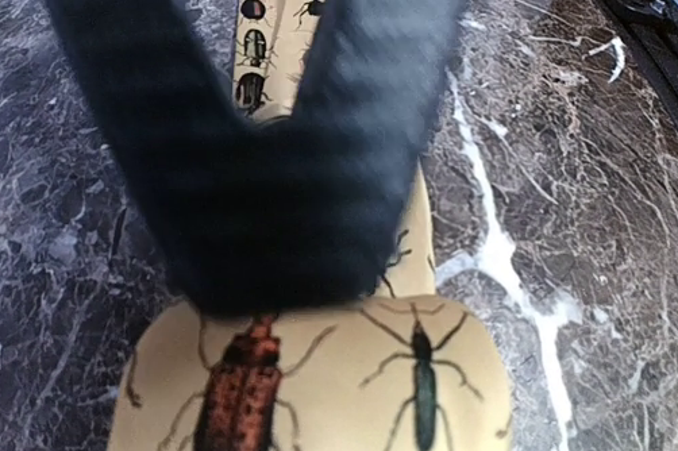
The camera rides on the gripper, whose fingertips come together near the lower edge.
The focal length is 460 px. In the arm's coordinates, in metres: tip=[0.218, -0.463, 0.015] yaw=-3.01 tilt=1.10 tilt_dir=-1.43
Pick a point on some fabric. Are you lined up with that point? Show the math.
Fabric: pixel (312, 409)
Where the gripper would land if lowered straight down: (298, 439)
Gap right in the image ≈ 0.002 m
Gap up in the image ≈ -0.005 m, ignoring height (the point only appears above the landing spot because of the viewpoint)
Image right, in the arm's axes = (cos(yaw), sin(yaw)) = (cos(-3.01), sin(-3.01)) = (-0.991, -0.131)
Image up, in the arm's axes = (-sin(yaw), cos(yaw)) = (0.131, -0.991)
Move = gap right · image right + gap up · image up = 0.002 · (-0.991, -0.131) + (-0.005) · (0.131, -0.991) = (-0.003, 0.005) m
New position = tip + move = (0.218, -0.463) + (-0.003, 0.005) = (0.215, -0.458) m
Length of the move = √((-0.003)² + 0.005²) = 0.006 m
Lined up (within 0.02 m)? 0.006 < 0.02, so yes
